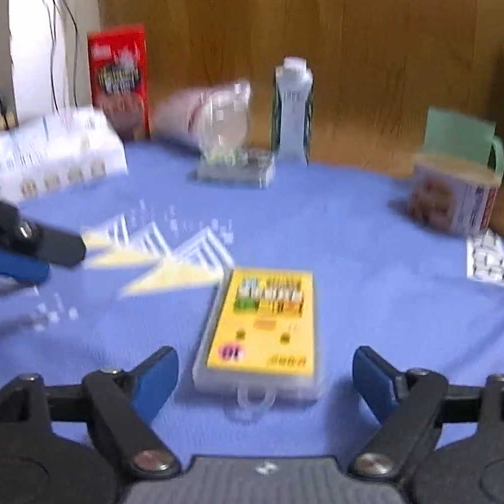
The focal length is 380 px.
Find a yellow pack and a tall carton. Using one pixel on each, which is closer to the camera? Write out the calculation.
Yellow pack: at (262, 329), depth ≈ 15.6 cm
Tall carton: at (293, 109), depth ≈ 40.2 cm
Depths: 15.6 < 40.2
Answer: yellow pack
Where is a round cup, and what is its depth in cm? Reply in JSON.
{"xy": [450, 199], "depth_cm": 26.8}
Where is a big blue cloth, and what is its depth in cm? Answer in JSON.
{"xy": [375, 254], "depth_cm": 23.9}
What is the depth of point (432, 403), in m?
0.08
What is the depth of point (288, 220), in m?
0.28
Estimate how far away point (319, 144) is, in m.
0.49
